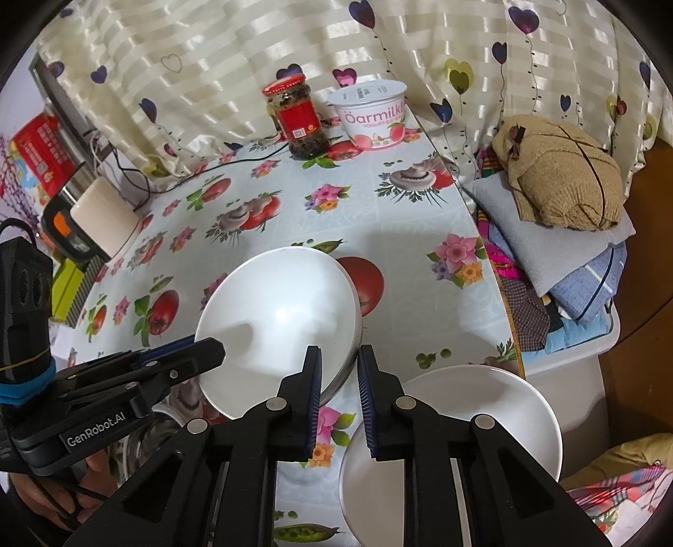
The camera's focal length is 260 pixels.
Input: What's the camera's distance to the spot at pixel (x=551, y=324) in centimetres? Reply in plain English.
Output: It's roughly 39 cm from the lens.
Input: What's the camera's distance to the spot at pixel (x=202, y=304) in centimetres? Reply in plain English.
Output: It's roughly 27 cm from the lens.
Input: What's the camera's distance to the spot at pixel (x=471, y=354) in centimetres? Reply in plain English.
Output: It's roughly 16 cm from the lens.
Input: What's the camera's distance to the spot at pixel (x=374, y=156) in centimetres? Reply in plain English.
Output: It's roughly 33 cm from the lens.
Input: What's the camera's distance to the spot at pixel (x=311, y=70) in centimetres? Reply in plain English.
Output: It's roughly 33 cm from the lens.
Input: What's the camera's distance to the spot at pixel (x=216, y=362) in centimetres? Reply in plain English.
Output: It's roughly 14 cm from the lens.
